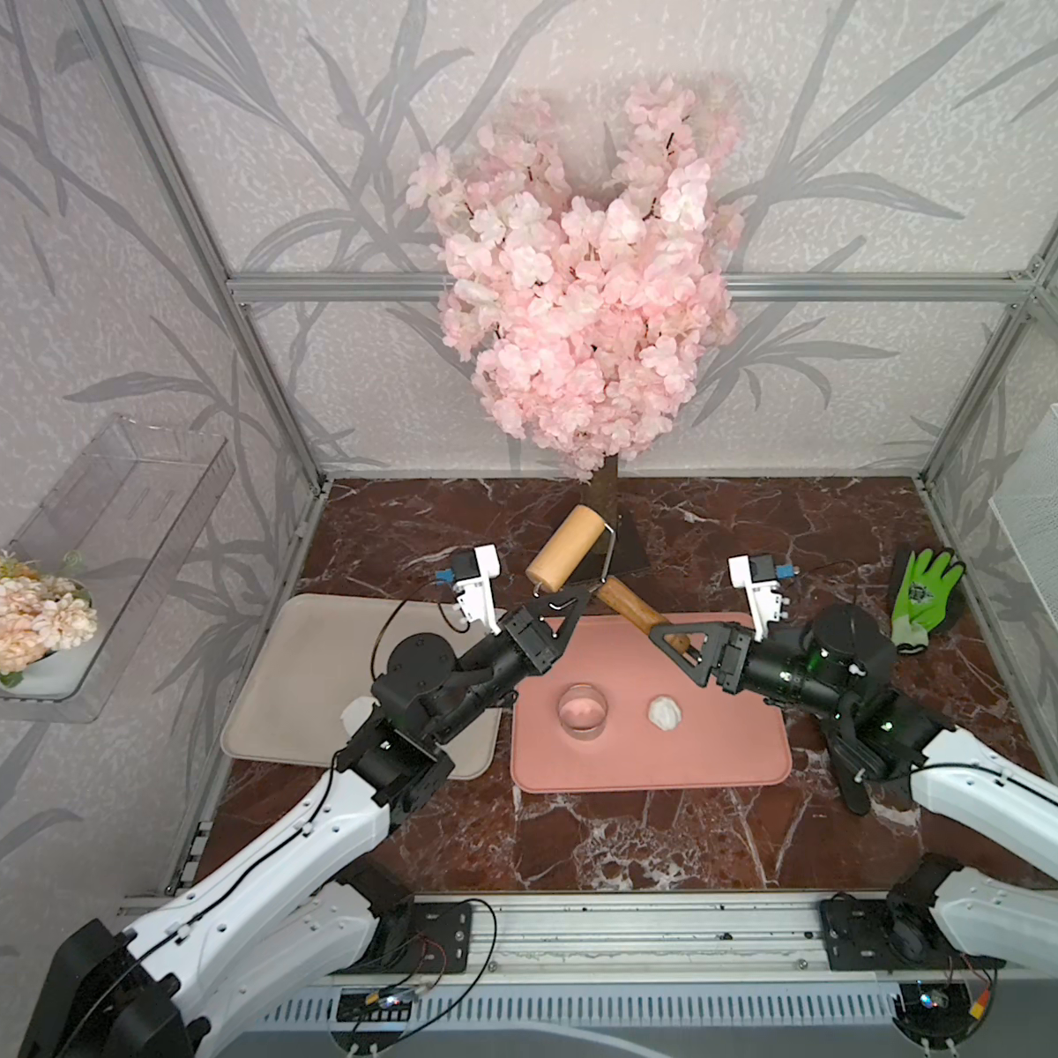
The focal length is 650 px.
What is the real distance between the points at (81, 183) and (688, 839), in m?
1.043
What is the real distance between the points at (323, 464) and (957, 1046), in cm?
125.8
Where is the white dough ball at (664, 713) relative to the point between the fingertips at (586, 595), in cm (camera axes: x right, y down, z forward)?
10.5, 18.5, 20.8
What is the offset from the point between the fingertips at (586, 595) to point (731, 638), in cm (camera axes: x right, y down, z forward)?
14.5, 3.9, -4.1
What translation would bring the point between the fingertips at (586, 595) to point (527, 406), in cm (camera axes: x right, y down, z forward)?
-6.4, -20.3, 0.9
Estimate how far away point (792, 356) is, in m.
1.086
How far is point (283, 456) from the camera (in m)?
1.177
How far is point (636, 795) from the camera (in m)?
0.860
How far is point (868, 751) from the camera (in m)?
0.582
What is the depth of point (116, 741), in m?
0.775
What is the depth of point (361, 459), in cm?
124.1
